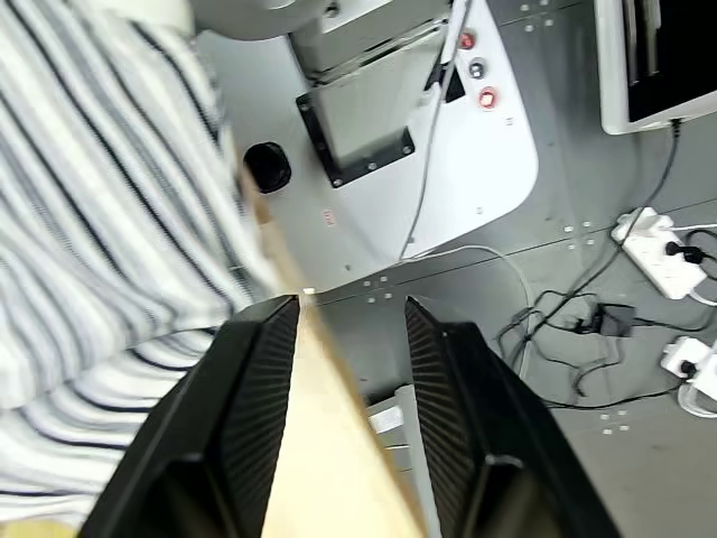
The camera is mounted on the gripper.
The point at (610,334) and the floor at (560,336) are 0.113 metres apart.
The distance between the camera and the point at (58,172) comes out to 0.122 metres.
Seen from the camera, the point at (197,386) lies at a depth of 0.060 metres.
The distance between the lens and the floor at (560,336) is 0.805 metres.
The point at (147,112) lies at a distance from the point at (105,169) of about 0.027 metres.
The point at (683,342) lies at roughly 0.792 metres from the camera.
